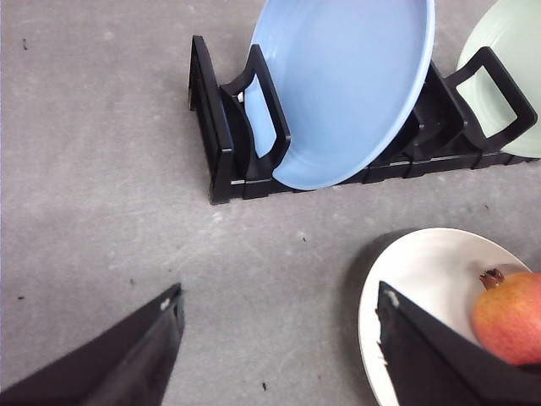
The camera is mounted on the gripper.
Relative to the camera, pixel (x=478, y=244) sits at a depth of 14.3in.
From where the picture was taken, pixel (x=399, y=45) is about 10.3in away.
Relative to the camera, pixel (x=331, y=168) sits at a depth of 11.9in.
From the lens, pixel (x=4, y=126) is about 12.9in away.
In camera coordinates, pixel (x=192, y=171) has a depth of 13.9in.
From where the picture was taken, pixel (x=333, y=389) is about 11.5in away.
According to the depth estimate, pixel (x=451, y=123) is 14.7in from the camera.
